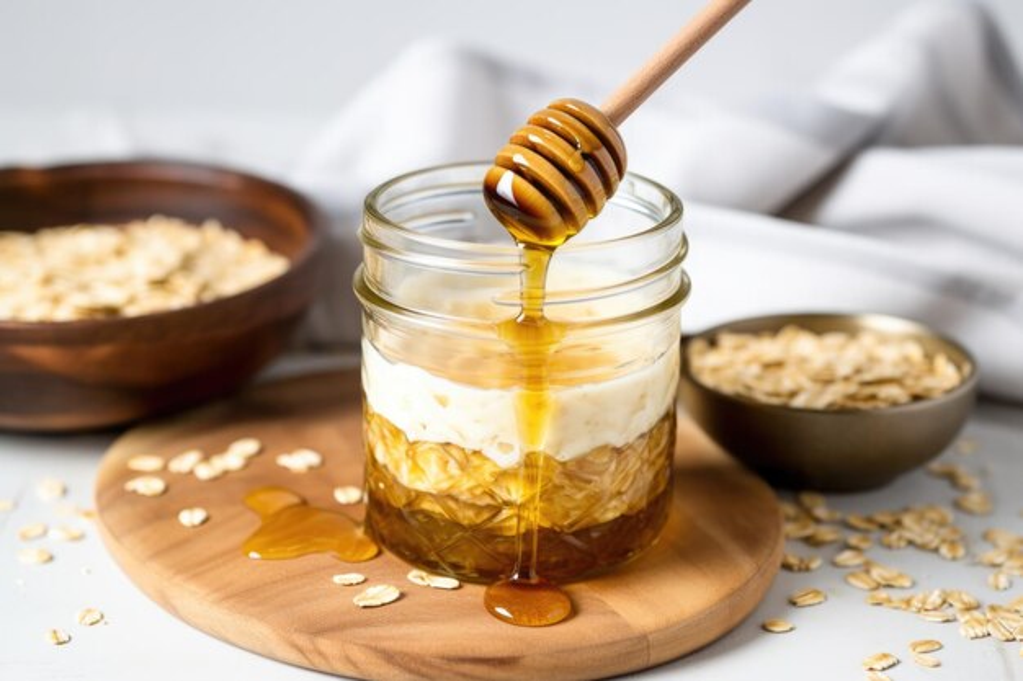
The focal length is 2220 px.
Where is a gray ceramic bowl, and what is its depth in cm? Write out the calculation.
Location: (834, 431)
Edges: (693, 418), (968, 412)
Size in the image = √((968 - 693)² + (418 - 412)²) = 275 px
Actual size ≈ 7.6 cm
Depth = focal length × actual size / size in the image = 2220 × 7.6 / 275 = 61.4 cm
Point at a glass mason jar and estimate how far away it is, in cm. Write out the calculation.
Location: (482, 376)
Edges: (486, 164), (545, 575)
Size in the image = √((545 - 486)² + (575 - 164)²) = 415 px
Actual size ≈ 10.4 cm
Depth = focal length × actual size / size in the image = 2220 × 10.4 / 415 = 55.6 cm
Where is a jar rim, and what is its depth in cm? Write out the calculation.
Location: (513, 249)
Edges: (363, 209), (680, 219)
Size in the image = √((680 - 363)² + (219 - 209)²) = 317 px
Actual size ≈ 8.0 cm
Depth = focal length × actual size / size in the image = 2220 × 8.0 / 317 = 56.0 cm
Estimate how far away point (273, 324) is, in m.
0.656
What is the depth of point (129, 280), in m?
0.676
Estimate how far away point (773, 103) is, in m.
0.738
